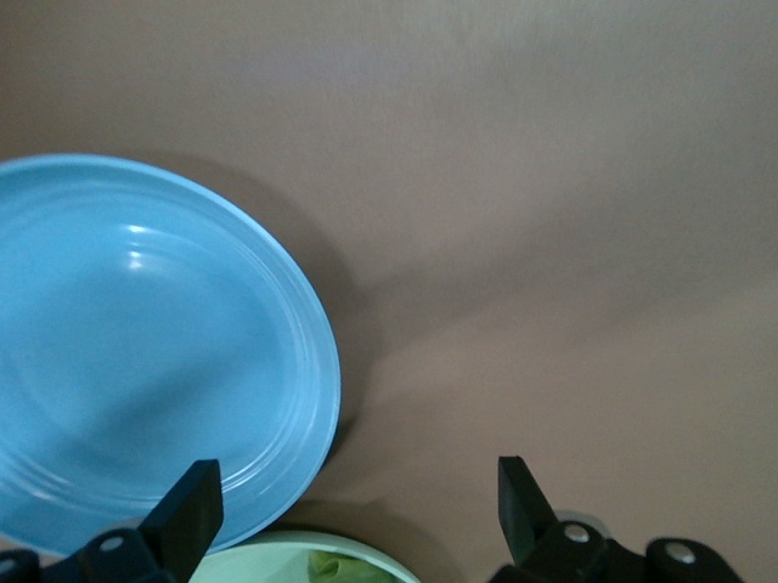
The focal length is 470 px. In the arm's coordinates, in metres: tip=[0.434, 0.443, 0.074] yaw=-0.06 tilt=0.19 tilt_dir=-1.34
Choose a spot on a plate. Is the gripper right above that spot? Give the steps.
Plate: at (168, 343)
Spot straight below the gripper: (360, 368)
Error right in the picture ≈ -0.089 m
Error up in the picture ≈ 0.020 m
Picture right, in the arm's axes = (cos(yaw), sin(yaw)) = (cos(-0.06), sin(-0.06)) = (0.998, -0.060)
Picture up, in the arm's axes = (-sin(yaw), cos(yaw)) = (0.060, 0.998)
Move = error right · picture right + error up · picture up = -0.089 · (0.998, -0.060) + 0.020 · (0.060, 0.998) = (-0.088, 0.025) m
Target = tip + move = (0.434, 0.443) + (-0.088, 0.025) = (0.346, 0.468) m
Distance to move = √((-0.088)² + 0.025²) = 0.091 m
Lined up (within 0.02 m)? 0.091 ≥ 0.02, so no
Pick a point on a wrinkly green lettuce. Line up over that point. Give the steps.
Wrinkly green lettuce: at (328, 564)
Spot straight below the gripper: (360, 368)
Error right in the picture ≈ -0.020 m
Error up in the picture ≈ -0.103 m
Picture right, in the arm's axes = (cos(yaw), sin(yaw)) = (cos(-0.06), sin(-0.06)) = (0.998, -0.060)
Picture up, in the arm's axes = (-sin(yaw), cos(yaw)) = (0.060, 0.998)
Move = error right · picture right + error up · picture up = -0.020 · (0.998, -0.060) + (-0.103) · (0.060, 0.998) = (-0.026, -0.102) m
Target = tip + move = (0.434, 0.443) + (-0.026, -0.102) = (0.408, 0.341) m
Distance to move = √((-0.026)² + (-0.102)²) = 0.105 m
Lined up before moving (within 0.02 m)? 0.105 ≥ 0.02, so no
